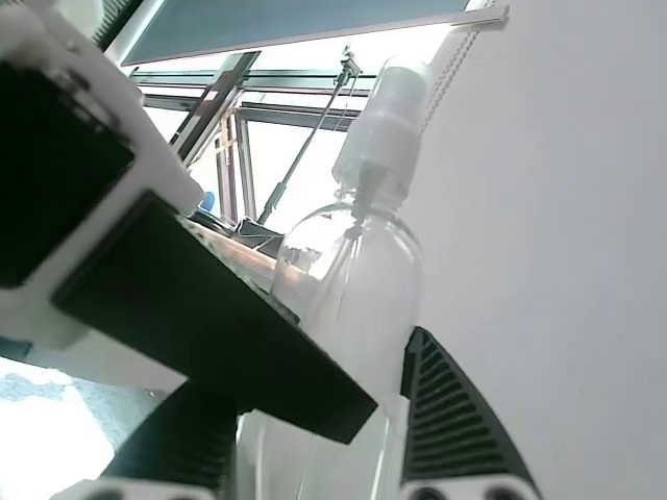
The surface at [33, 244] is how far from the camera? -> roughly 6.8 centimeters
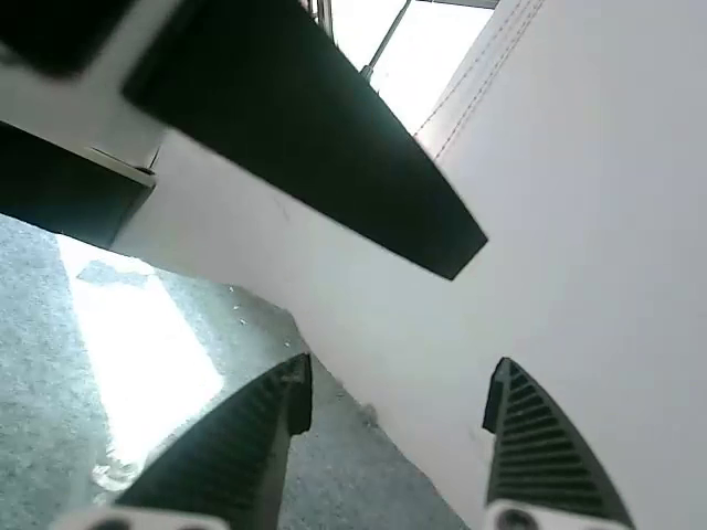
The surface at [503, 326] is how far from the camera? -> roughly 55.4 centimeters
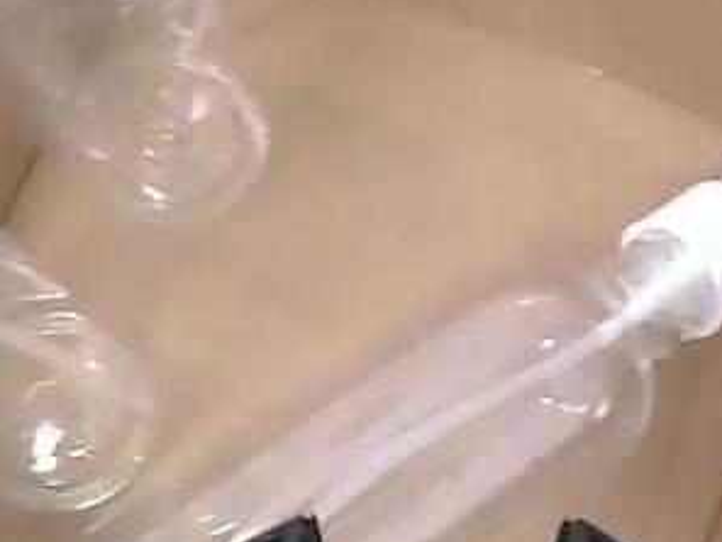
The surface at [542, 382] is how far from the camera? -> roughly 21.2 centimeters
